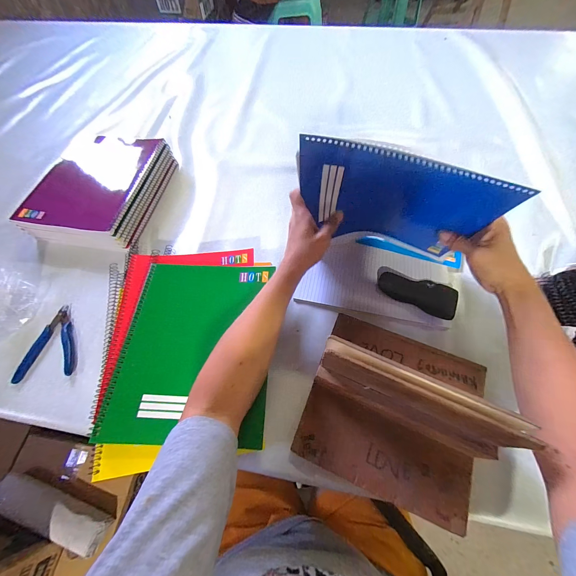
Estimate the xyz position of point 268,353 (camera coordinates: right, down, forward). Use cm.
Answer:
(-2.4, 8.0, 32.2)

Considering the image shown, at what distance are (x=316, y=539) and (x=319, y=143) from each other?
52.0 centimetres

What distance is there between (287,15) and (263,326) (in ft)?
6.080

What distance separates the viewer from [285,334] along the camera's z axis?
40.7 centimetres

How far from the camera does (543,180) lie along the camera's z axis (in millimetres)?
519

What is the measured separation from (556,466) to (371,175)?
1.119ft

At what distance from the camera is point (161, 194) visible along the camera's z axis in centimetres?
54.9

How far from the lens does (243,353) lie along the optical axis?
30.1 cm

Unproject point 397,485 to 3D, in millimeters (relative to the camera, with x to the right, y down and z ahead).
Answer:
(126, 228, 303)

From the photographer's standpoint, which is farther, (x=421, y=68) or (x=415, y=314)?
(x=421, y=68)

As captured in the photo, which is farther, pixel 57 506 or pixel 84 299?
pixel 57 506

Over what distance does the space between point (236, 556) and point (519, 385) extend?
42.3cm

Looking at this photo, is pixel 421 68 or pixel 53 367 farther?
pixel 421 68

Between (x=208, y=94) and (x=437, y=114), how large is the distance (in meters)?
0.593

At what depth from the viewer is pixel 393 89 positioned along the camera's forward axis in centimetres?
67.6

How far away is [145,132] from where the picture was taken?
651 millimetres

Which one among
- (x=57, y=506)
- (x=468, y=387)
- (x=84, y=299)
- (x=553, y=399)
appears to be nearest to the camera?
(x=553, y=399)

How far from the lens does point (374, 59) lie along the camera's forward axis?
29.19 inches

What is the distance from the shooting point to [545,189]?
509 mm

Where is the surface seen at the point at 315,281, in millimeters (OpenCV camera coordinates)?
(47, -12, 448)

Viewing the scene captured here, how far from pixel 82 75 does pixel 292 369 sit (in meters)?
1.070

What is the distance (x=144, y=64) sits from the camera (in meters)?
0.824

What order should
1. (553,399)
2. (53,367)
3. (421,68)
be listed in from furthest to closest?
(421,68) > (53,367) > (553,399)
